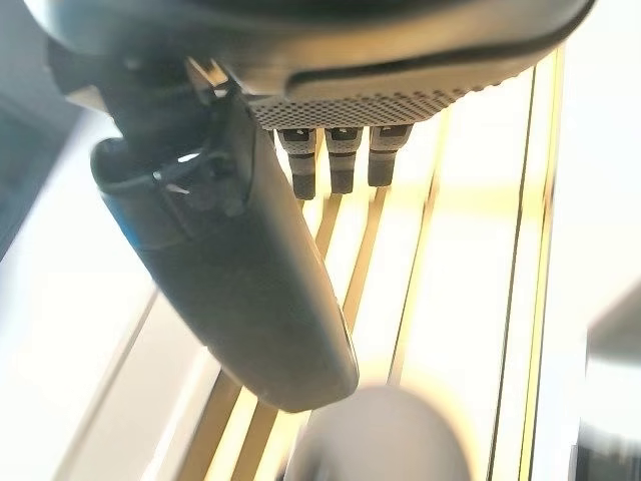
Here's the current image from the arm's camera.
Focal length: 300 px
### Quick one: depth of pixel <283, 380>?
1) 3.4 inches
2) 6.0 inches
1

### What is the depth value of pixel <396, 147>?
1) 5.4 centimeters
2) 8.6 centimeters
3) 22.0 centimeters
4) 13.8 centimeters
4

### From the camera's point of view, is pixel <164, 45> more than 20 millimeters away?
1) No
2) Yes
2

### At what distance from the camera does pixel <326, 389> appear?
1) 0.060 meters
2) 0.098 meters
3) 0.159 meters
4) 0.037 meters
2

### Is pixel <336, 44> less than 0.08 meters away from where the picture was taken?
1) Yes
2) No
1

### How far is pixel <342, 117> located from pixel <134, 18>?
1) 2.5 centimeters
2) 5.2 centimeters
2

